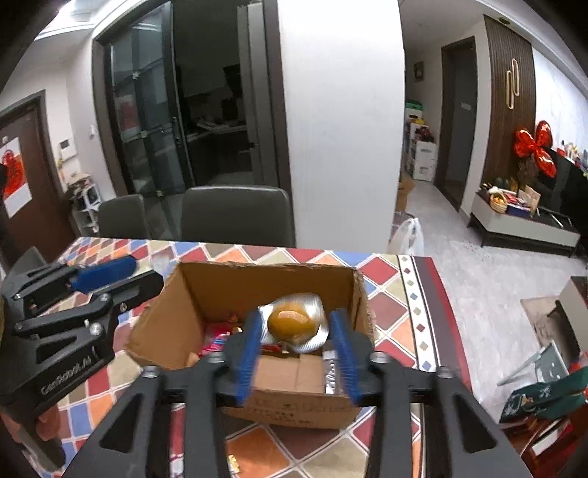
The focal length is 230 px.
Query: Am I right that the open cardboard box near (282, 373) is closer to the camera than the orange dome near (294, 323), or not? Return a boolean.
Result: false
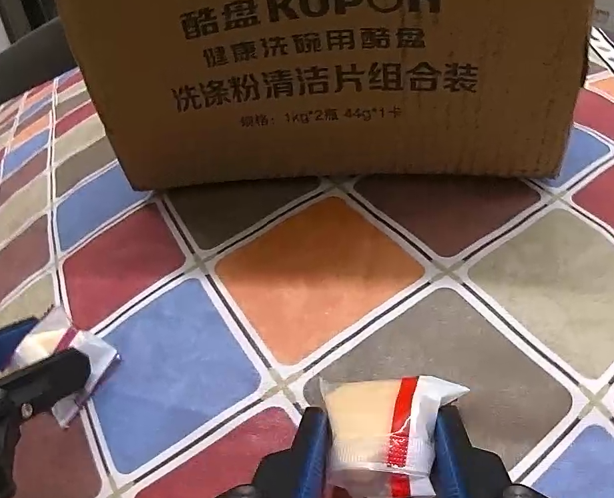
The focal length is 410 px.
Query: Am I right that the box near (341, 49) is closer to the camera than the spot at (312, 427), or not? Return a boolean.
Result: false
